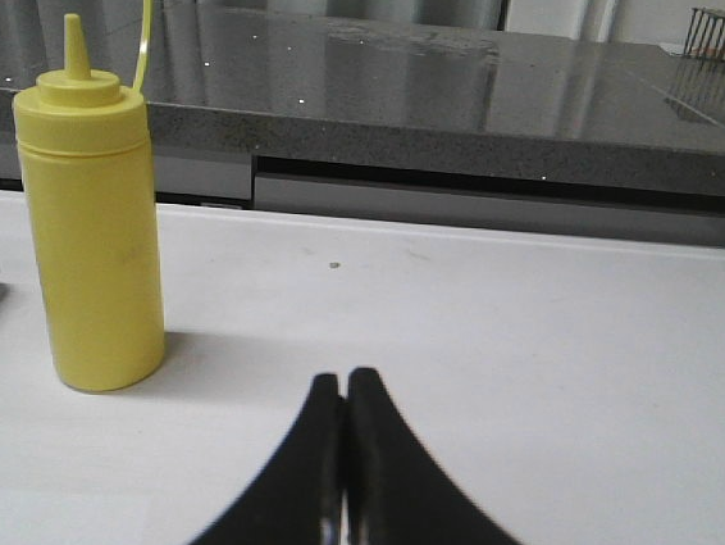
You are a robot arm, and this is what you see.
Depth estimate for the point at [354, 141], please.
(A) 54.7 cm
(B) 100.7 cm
(A) 54.7 cm
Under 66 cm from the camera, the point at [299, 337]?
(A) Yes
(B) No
(A) Yes
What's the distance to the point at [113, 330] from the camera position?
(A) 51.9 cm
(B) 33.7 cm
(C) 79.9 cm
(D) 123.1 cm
(B) 33.7 cm
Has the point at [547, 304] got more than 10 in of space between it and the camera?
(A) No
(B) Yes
(B) Yes
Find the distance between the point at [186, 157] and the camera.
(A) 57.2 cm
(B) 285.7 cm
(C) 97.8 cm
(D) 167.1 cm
(A) 57.2 cm
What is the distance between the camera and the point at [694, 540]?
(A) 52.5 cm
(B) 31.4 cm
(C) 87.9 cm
(B) 31.4 cm
